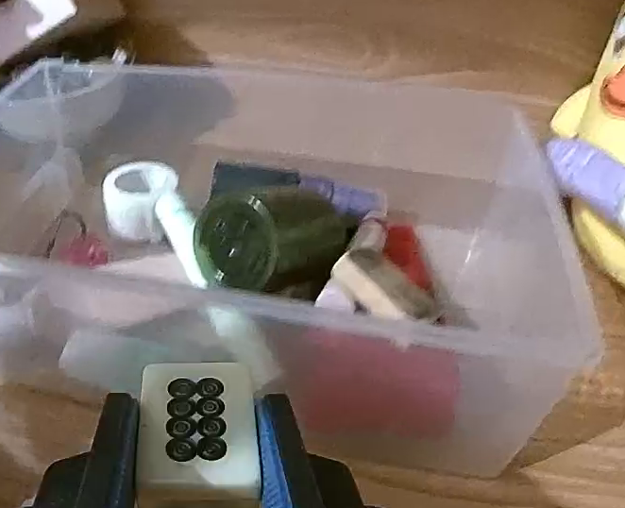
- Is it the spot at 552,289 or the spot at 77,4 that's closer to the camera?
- the spot at 552,289
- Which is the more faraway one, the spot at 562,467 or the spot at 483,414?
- the spot at 562,467
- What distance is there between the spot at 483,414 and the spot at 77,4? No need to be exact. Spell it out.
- three hundred two millimetres
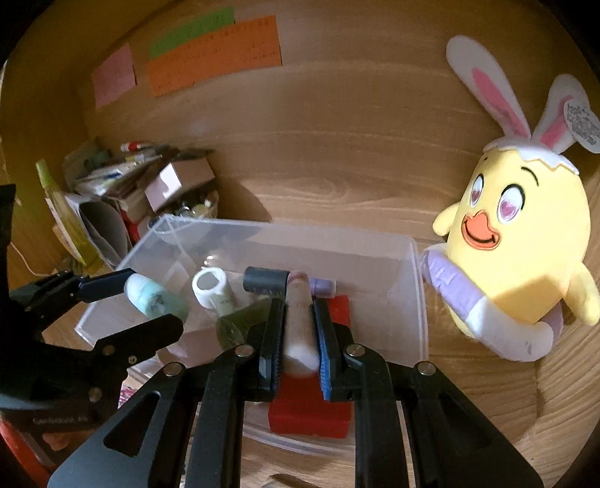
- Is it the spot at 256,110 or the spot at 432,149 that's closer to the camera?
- the spot at 432,149
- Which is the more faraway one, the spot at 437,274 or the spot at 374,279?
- the spot at 374,279
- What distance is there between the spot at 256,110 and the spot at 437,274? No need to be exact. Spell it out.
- two hundred forty-seven millimetres
